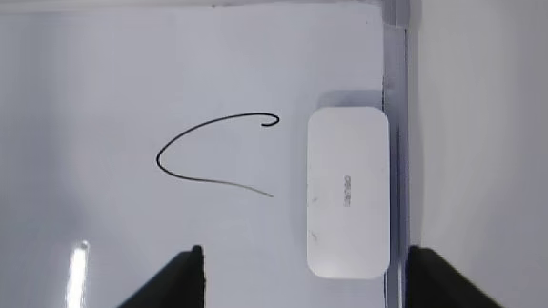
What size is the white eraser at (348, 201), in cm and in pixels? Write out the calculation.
Physical span ≈ 12.9 cm
Opposite edges: (348, 107), (348, 278)
Apparent span = 278 - 107 = 171 px
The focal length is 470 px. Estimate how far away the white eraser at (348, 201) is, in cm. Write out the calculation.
Depth = focal length × physical span / apparent span = 470 × 12.9 / 171 = 35.5 cm
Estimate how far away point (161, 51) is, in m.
0.40
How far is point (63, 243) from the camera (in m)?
0.40
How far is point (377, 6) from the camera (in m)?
0.39
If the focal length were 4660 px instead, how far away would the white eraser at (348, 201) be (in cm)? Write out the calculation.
Depth = focal length × physical span / apparent span = 4660 × 12.9 / 171 = 351.5 cm
